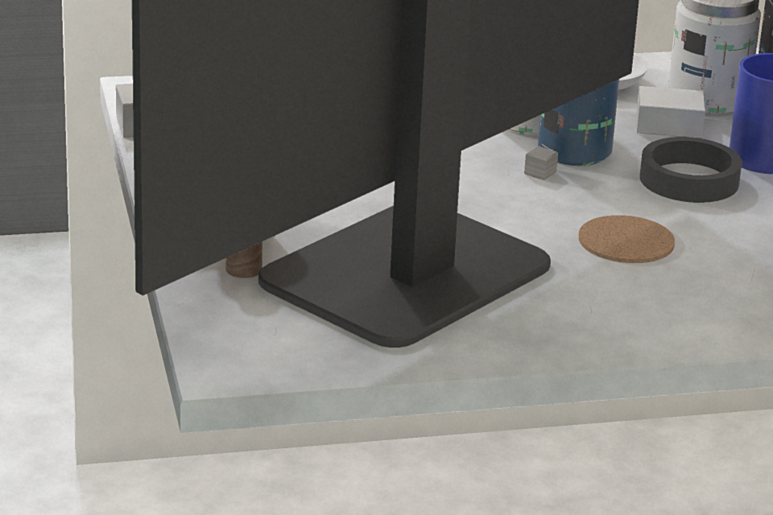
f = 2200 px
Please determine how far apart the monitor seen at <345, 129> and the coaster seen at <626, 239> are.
1 foot
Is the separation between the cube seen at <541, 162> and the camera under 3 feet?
No
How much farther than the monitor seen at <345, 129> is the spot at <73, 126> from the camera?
3 feet
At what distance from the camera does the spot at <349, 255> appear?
6 feet
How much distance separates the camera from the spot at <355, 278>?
6 feet
